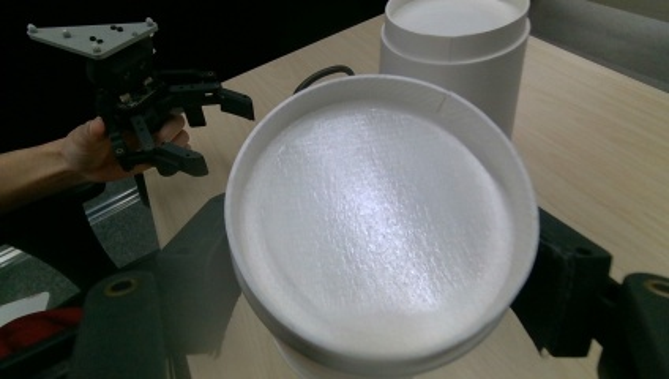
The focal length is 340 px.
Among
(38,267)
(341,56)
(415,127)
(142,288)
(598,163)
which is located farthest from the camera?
(38,267)

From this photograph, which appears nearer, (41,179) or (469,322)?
(469,322)

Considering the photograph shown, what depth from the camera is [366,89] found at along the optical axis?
86 mm

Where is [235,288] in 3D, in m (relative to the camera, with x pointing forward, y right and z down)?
(0.080, -0.023, 0.023)

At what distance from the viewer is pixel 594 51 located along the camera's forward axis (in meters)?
1.471

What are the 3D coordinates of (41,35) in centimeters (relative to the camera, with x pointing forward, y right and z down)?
(26.5, -22.7, -11.9)

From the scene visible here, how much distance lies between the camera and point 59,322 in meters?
0.402

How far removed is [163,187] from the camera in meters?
0.436

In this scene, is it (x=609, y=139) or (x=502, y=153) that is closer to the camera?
(x=502, y=153)

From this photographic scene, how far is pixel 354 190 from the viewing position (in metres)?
0.078

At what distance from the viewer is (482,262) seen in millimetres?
70

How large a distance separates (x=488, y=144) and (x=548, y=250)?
2.6 centimetres

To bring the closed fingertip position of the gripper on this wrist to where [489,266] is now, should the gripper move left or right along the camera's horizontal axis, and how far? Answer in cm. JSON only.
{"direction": "right", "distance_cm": 2.3}

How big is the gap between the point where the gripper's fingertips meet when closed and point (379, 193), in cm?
3.5

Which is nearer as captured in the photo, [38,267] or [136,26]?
[136,26]

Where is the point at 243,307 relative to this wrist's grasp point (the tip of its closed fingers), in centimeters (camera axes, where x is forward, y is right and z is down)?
(20.7, -9.3, 10.4)

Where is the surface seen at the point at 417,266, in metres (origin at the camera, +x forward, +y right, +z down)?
(0.070, 0.017, 0.016)

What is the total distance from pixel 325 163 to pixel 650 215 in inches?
14.89

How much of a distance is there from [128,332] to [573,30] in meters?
2.048

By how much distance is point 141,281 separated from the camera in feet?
0.204

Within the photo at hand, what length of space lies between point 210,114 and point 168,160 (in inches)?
10.42

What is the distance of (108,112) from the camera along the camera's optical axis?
292mm

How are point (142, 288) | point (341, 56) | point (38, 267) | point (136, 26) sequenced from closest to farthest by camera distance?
point (142, 288) → point (136, 26) → point (341, 56) → point (38, 267)

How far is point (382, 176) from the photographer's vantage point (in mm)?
79

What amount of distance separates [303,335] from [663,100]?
535 millimetres

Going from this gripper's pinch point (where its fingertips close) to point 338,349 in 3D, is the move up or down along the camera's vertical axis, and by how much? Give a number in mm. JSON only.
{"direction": "down", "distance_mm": 22}
